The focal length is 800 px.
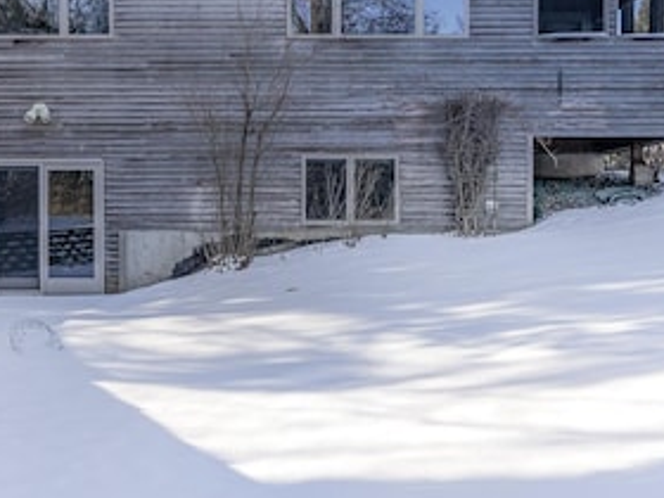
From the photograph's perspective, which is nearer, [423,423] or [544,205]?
[423,423]

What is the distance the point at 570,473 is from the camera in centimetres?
342

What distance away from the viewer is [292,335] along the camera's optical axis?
6519 mm

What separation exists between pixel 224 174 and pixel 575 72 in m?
4.72

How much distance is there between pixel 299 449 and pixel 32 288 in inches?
289

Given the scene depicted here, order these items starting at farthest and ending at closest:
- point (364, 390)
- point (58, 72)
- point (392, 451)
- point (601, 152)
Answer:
1. point (601, 152)
2. point (58, 72)
3. point (364, 390)
4. point (392, 451)

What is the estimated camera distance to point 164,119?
10.1 meters

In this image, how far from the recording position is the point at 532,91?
1047 cm

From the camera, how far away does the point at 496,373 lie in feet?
16.0

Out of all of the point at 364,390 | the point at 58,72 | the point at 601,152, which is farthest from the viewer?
the point at 601,152

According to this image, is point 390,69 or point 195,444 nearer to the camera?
point 195,444

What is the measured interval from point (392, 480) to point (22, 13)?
8.57m

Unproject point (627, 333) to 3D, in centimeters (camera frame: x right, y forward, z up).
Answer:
(184, 526, -52)

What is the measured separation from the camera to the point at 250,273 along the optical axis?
9489 millimetres

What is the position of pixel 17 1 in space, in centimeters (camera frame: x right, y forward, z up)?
(-401, 979, 316)

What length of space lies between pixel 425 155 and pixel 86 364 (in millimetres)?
5900

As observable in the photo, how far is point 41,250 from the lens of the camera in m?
10.2

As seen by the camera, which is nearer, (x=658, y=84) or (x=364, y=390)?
(x=364, y=390)

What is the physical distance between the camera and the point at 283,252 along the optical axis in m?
10.2

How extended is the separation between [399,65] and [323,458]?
7.47 meters

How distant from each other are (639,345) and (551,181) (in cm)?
730

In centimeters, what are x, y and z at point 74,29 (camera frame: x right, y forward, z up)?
(-330, 989, 281)

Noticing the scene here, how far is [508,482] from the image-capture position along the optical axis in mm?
3385
